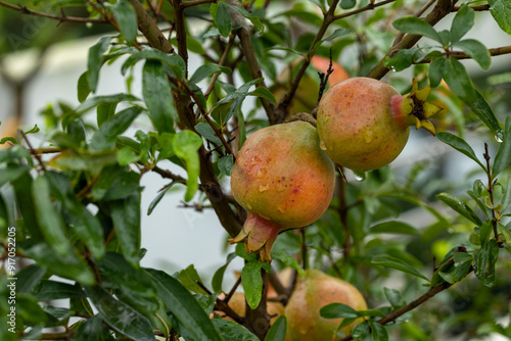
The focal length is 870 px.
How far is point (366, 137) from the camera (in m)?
0.627
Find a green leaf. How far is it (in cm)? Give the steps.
Location: (49, 216)
Edges: (36, 178), (63, 255)
Size in pixels = √((63 − 36)² + (255 − 178)²) = 82 px
True size ≈ 4.8 cm
Depth = focal length × true size ÷ size in pixels = 870 × 4.8 ÷ 82 = 50.9 cm
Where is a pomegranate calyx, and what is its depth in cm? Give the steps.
Location: (420, 107)
Edges: (412, 80), (433, 135)
Size in pixels = √((433 − 412)² + (135 − 80)²) = 59 px
True size ≈ 4.3 cm
Depth = focal length × true size ÷ size in pixels = 870 × 4.3 ÷ 59 = 63.4 cm
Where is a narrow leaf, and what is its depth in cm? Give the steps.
Location: (158, 96)
Edges: (149, 59), (167, 131)
Size in pixels = √((167 − 149)² + (131 − 59)²) = 74 px
True size ≈ 4.9 cm
Depth = focal length × true size ÷ size in pixels = 870 × 4.9 ÷ 74 = 57.6 cm
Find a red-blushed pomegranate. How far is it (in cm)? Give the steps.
Location: (280, 183)
Edges: (254, 251), (304, 122)
Size in pixels = √((304 − 254)² + (251 − 122)²) = 138 px
True size ≈ 10.4 cm
Depth = focal length × true size ÷ size in pixels = 870 × 10.4 ÷ 138 = 65.6 cm
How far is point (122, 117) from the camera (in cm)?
58.2
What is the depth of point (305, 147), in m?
0.651
